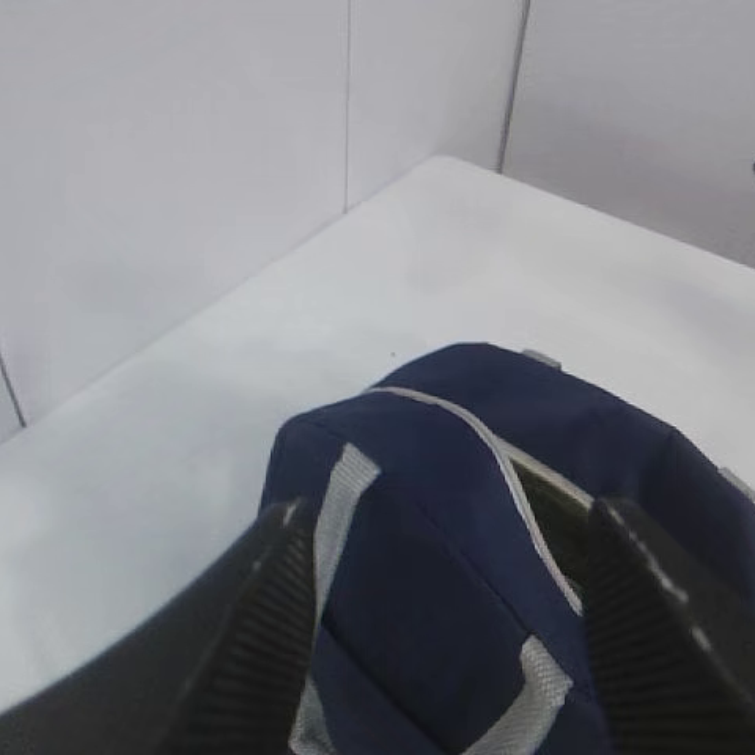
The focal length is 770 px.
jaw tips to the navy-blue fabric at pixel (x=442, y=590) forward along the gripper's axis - 4.0 inches
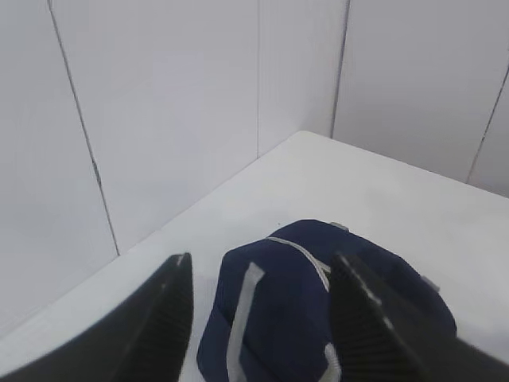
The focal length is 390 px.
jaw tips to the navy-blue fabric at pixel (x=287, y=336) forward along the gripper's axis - 6.4 inches
